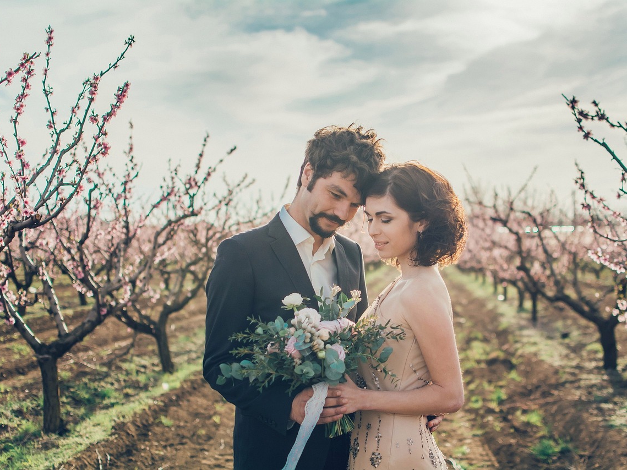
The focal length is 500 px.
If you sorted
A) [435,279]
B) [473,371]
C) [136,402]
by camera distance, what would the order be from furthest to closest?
[473,371] → [136,402] → [435,279]

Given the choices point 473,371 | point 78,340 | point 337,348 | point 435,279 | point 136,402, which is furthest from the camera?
point 473,371

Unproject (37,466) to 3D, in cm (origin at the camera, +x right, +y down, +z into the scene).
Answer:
(-270, 227, 499)

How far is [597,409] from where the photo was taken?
22.7 ft

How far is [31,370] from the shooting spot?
7993 millimetres

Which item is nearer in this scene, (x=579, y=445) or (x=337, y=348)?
(x=337, y=348)

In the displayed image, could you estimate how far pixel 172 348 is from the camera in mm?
10560

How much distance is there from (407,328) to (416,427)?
498 millimetres

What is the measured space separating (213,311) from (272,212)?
13.5 meters

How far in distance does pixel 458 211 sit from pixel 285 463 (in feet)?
5.28

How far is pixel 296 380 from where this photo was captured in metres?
2.22

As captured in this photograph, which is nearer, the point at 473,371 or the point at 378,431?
the point at 378,431

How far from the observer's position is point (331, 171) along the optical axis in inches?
115

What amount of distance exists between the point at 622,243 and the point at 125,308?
7327mm

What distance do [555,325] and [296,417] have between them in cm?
1263

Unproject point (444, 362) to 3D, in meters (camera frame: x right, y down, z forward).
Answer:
(0.64, 0.62, 2.42)

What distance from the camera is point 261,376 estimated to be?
219cm

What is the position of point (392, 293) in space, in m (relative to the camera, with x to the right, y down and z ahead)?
(0.42, 0.31, 2.67)

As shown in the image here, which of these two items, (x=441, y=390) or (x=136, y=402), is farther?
(x=136, y=402)

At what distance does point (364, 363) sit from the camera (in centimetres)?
263

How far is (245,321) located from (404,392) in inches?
34.8

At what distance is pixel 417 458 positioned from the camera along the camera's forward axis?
2457 mm

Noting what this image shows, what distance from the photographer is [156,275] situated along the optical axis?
2201cm
